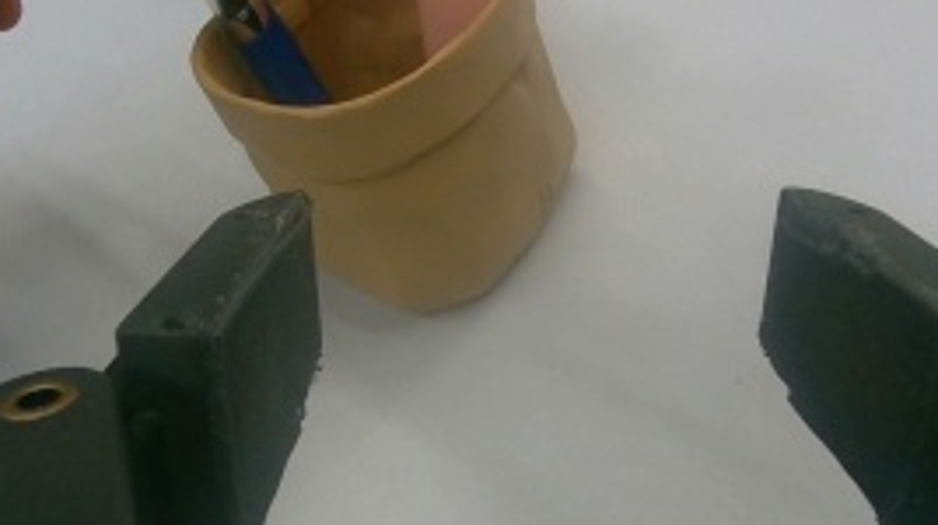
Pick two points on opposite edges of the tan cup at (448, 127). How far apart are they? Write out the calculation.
Real size ≈ 7.5 cm
Edges: (266, 185), (557, 93)
Apparent size = √((557 − 266)² + (185 − 93)²) = 305 px
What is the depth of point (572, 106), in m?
0.247
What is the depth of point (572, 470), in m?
0.173
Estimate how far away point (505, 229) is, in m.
0.194
